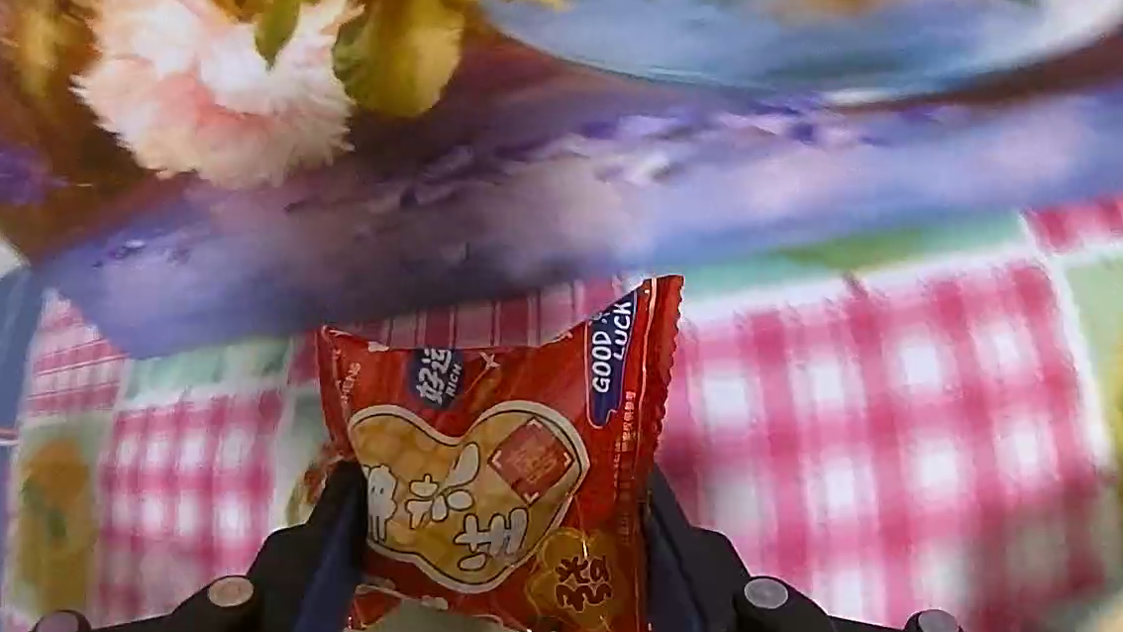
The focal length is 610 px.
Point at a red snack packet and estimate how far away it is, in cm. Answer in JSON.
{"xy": [504, 464], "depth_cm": 9.8}
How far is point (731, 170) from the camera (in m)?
0.133
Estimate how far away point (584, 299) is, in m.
0.171
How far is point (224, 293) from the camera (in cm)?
19.9
